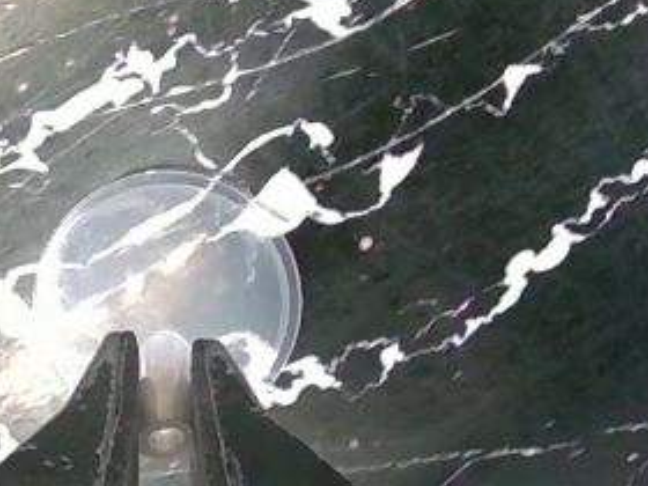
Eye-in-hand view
Q: Distance of the surface at (470, 276) from the lens?
A) 47.1cm
B) 210.0cm
C) 99.5cm
D) 22.3cm
A: D
Q: The surface at (258, 239) to the surface at (417, 387), how far?
A) 5.3cm
B) 20.5cm
C) 10.4cm
D) 2.7cm
A: A
Q: How far into the scene is the surface at (102, 19), counting from the camera?
A) 21.6cm
B) 2.8cm
C) 5.6cm
D) 10.9cm
A: A
Q: What's the camera's distance to the surface at (258, 239)?
A) 9.4cm
B) 14.4cm
C) 6.1cm
D) 22.2cm
A: D
